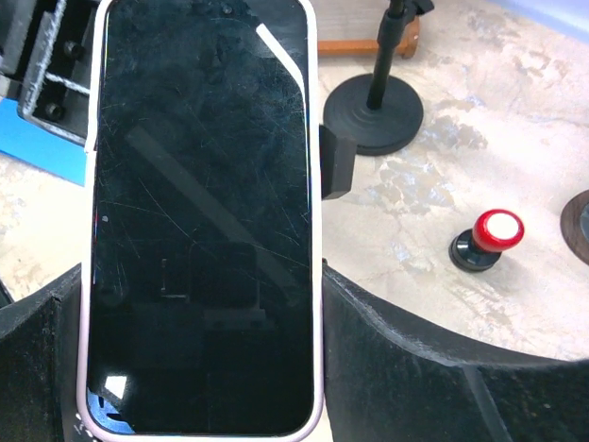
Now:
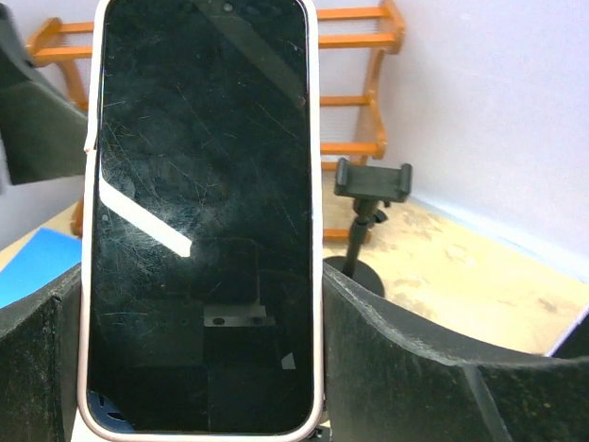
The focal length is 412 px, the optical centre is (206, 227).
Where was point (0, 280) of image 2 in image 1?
out of view
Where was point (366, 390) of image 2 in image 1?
on the gripper
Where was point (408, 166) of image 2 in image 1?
out of view
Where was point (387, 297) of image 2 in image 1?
[426, 123]
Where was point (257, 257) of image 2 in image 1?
moved
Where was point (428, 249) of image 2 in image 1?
[493, 61]
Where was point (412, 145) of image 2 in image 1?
out of view
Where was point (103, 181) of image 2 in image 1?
moved
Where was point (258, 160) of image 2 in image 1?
moved
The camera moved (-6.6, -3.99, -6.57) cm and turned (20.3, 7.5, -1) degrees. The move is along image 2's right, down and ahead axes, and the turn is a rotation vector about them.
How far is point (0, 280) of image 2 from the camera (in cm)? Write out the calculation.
In image 1: out of view, so can't triangulate
Estimated depth ~ 64.8 cm
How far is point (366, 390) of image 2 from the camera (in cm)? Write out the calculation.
In image 1: it moves with the camera, so can't triangulate
Estimated depth ~ 9.3 cm
